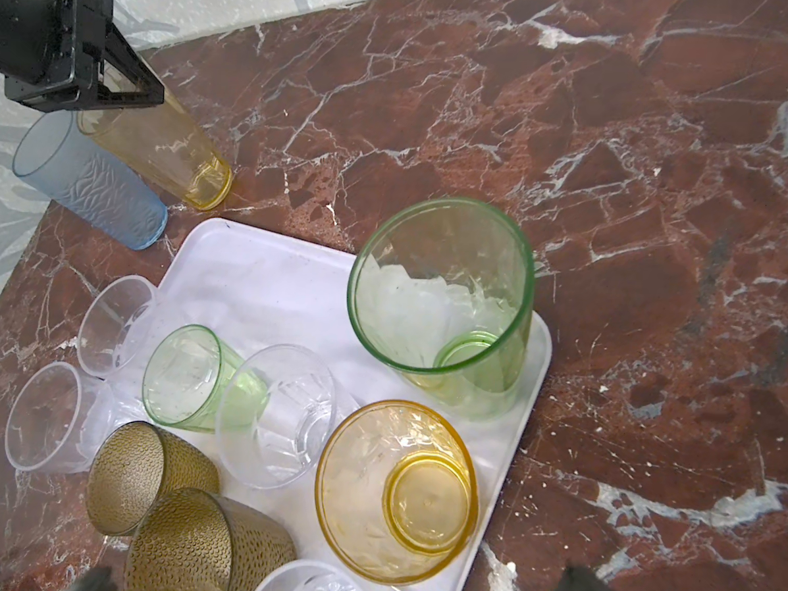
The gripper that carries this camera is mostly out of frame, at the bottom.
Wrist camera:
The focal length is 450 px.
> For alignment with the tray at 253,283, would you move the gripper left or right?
Pretty sure it's left.
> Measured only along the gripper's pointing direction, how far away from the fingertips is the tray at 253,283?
It's 35.3 cm.
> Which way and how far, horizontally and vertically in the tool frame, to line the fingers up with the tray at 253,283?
Go 8.2 cm to the left and 6.7 cm down.
